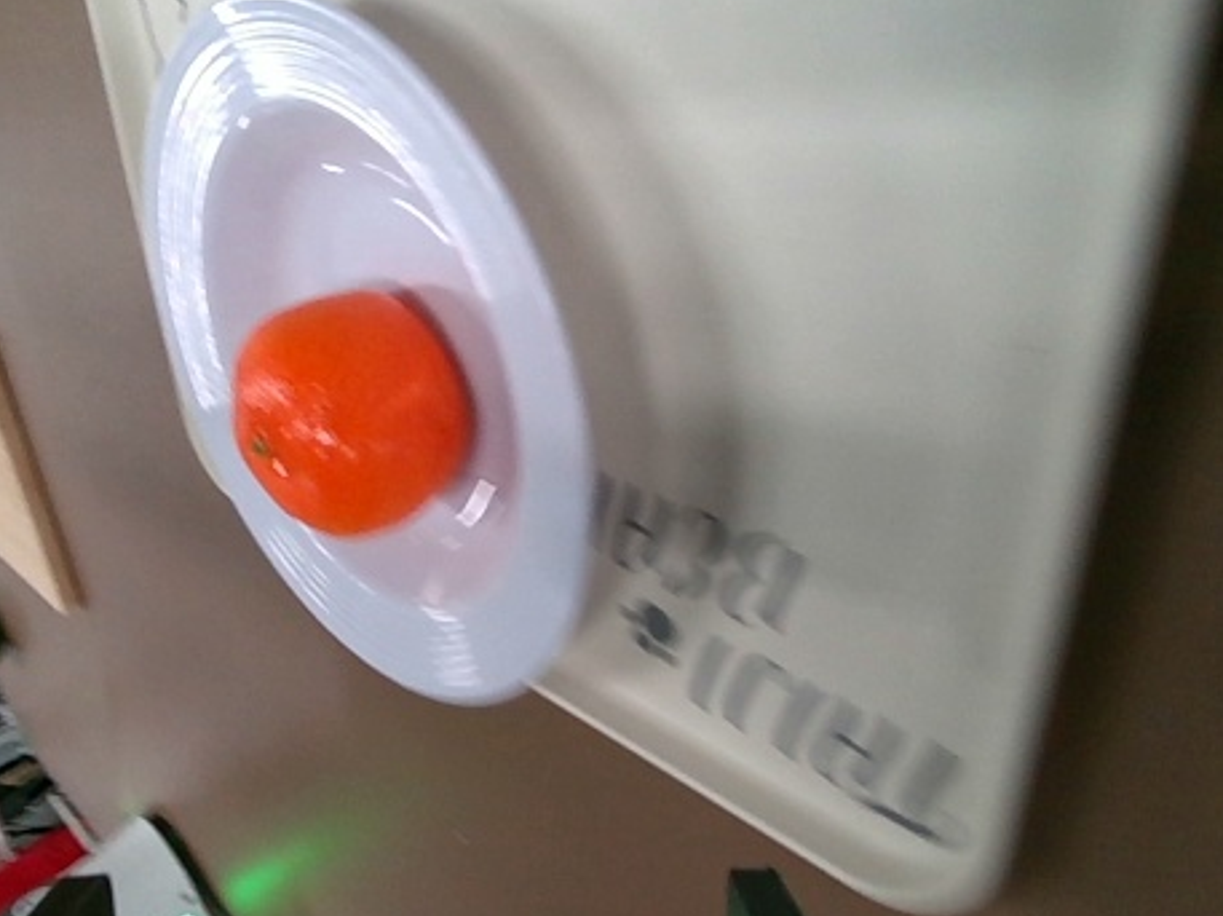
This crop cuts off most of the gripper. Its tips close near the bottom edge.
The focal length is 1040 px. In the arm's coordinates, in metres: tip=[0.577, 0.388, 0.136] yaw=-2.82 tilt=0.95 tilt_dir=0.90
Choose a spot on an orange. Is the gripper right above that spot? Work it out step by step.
Orange: pixel (354, 421)
Going straight down, the gripper lands at: (880, 560)
Gap right in the picture ≈ -0.140 m
Gap up in the picture ≈ -0.004 m
Picture right, in the arm's axes = (cos(yaw), sin(yaw)) = (cos(-2.82), sin(-2.82)) = (-0.949, -0.316)
Picture up, in the arm's axes = (-sin(yaw), cos(yaw)) = (0.316, -0.949)
Move = gap right × picture right + gap up × picture up = -0.140 × (-0.949, -0.316) + (-0.004) × (0.316, -0.949) = (0.132, 0.048) m
Target = tip + move = (0.577, 0.388) + (0.132, 0.048) = (0.709, 0.436) m
Distance to move = √(0.132² + 0.048²) = 0.140 m
Lined up (within 0.02 m)? 0.140 ≥ 0.02, so no
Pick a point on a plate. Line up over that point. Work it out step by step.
Plate: pixel (311, 167)
Going straight down, the gripper lands at: (880, 560)
Gap right in the picture ≈ -0.202 m
Gap up in the picture ≈ 0.052 m
Picture right, in the arm's axes = (cos(yaw), sin(yaw)) = (cos(-2.82), sin(-2.82)) = (-0.949, -0.316)
Picture up, in the arm's axes = (-sin(yaw), cos(yaw)) = (0.316, -0.949)
Move = gap right × picture right + gap up × picture up = -0.202 × (-0.949, -0.316) + 0.052 × (0.316, -0.949) = (0.208, 0.014) m
Target = tip + move = (0.577, 0.388) + (0.208, 0.014) = (0.785, 0.402) m
Distance to move = √(0.208² + 0.014²) = 0.208 m
Lined up already (within 0.02 m)? 0.208 ≥ 0.02, so no
